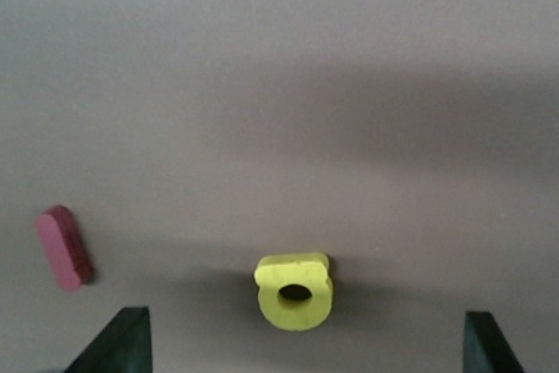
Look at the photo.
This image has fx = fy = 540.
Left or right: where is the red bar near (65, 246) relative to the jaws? Relative to my fingers, the red bar near (65, 246) is on my left.
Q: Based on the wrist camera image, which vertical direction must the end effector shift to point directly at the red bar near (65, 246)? In the gripper's camera frame, the direction toward the red bar near (65, 246) is up.
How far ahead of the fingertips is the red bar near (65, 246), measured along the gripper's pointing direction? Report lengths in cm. The along-axis distance from the fingertips to the red bar near (65, 246) works out to 1.6 cm.
